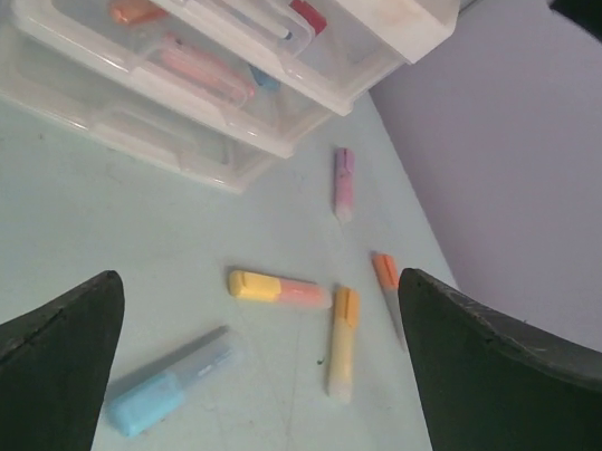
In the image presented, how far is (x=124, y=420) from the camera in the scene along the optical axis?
0.875ft

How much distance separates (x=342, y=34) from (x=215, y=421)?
29.5cm

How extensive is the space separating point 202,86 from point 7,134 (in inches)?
5.42

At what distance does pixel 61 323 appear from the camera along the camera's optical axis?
0.10 meters

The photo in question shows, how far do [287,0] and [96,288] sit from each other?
11.51 inches

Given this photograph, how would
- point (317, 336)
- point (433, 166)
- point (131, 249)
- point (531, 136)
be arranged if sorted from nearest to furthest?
1. point (131, 249)
2. point (317, 336)
3. point (531, 136)
4. point (433, 166)

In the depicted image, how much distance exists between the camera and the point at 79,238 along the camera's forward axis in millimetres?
312

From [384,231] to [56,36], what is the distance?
0.46 metres

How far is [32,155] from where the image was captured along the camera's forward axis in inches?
12.33

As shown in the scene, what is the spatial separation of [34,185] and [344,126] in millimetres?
470

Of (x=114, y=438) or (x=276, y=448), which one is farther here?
(x=276, y=448)

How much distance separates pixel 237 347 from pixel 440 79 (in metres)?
0.61

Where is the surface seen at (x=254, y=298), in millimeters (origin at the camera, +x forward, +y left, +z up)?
(397, 40, -61)

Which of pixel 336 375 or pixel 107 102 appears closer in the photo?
pixel 107 102

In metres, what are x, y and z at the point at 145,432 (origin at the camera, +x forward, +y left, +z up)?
(0.288, 0.096, -0.128)

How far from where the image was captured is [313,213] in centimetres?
53.4

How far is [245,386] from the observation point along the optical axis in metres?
0.36

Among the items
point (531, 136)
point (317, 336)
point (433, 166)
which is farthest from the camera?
point (433, 166)

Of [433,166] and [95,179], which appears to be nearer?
[95,179]

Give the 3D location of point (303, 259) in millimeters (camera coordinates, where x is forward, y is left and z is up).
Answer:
(483, -1, -34)

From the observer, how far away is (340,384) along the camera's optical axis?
425 millimetres

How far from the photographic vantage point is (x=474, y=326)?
0.325 ft

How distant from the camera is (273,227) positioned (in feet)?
1.55
